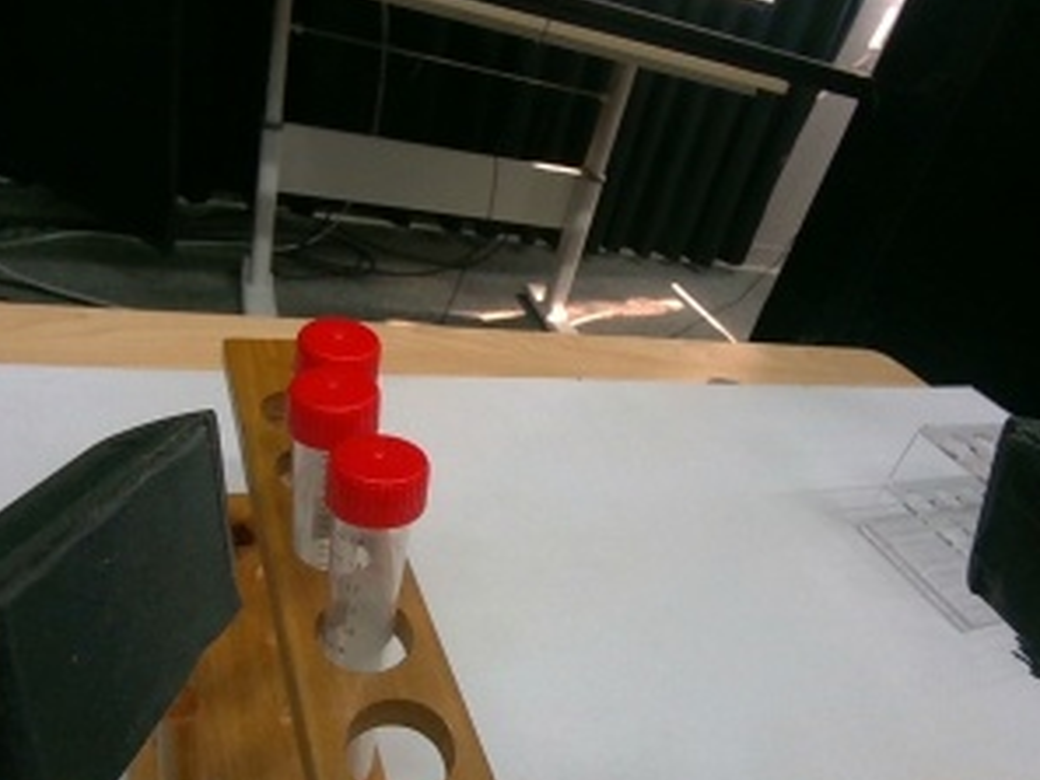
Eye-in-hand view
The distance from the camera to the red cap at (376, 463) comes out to 6 inches.
